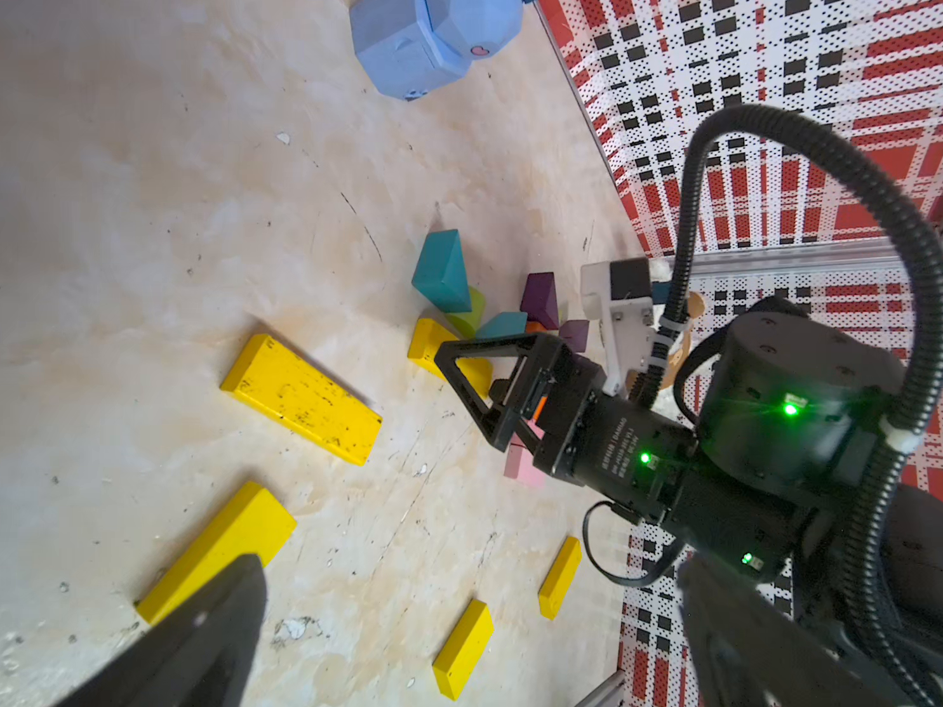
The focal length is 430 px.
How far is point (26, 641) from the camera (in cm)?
15.0
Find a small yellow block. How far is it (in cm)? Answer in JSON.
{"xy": [552, 594], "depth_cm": 47.9}
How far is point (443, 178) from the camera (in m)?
0.337
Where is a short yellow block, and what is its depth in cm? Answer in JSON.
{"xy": [434, 334], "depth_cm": 30.8}
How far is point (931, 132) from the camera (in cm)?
54.7
